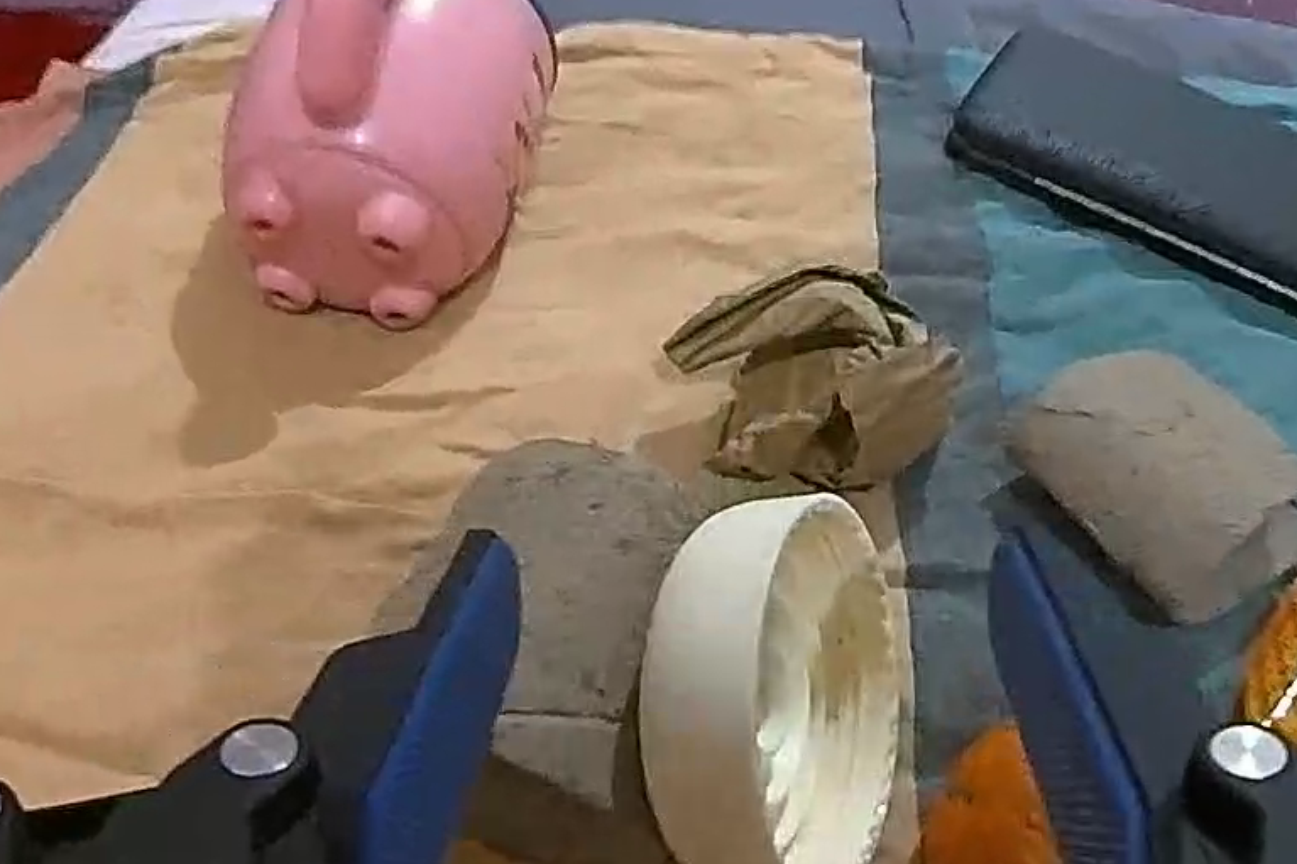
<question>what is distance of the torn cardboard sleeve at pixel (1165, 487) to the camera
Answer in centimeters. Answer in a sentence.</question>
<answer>From where the picture was taken, the torn cardboard sleeve at pixel (1165, 487) is about 18.2 centimeters away.</answer>
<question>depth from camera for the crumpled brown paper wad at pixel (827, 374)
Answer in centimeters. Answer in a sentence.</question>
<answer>Seen from the camera, the crumpled brown paper wad at pixel (827, 374) lies at a depth of 19.7 centimeters.</answer>
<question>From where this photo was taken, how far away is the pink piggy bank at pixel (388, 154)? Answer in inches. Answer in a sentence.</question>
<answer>The distance between the lens and the pink piggy bank at pixel (388, 154) is 8.1 inches.</answer>
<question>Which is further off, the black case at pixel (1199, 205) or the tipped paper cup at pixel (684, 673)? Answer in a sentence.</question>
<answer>Checking the black case at pixel (1199, 205) against the tipped paper cup at pixel (684, 673), the farther from the camera turns out to be the black case.</answer>
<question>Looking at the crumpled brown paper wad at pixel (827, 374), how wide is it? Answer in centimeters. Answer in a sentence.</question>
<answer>The width of the crumpled brown paper wad at pixel (827, 374) is 4.6 centimeters.</answer>
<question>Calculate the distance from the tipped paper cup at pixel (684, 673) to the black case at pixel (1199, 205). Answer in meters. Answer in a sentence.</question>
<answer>The straight-line distance between the tipped paper cup at pixel (684, 673) and the black case at pixel (1199, 205) is 0.211 meters.</answer>
